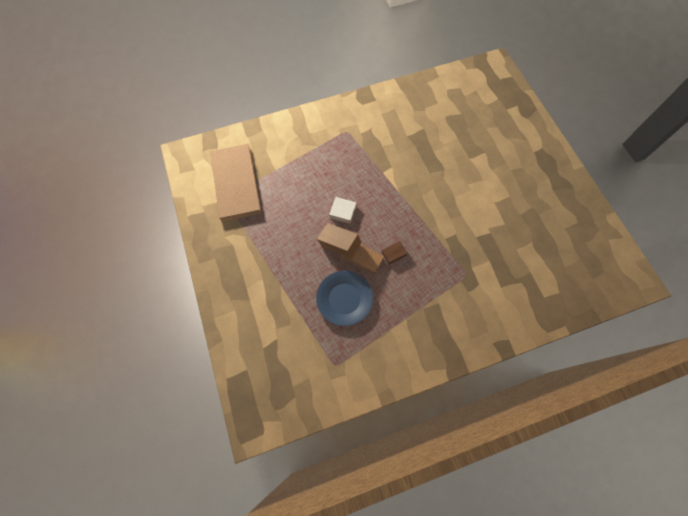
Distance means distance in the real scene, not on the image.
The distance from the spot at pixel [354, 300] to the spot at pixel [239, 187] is 46.0 cm.
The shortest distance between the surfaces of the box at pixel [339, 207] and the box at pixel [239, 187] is 19.3 cm.
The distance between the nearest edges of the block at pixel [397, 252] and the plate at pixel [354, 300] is 7.9 cm.
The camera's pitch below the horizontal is 68°.
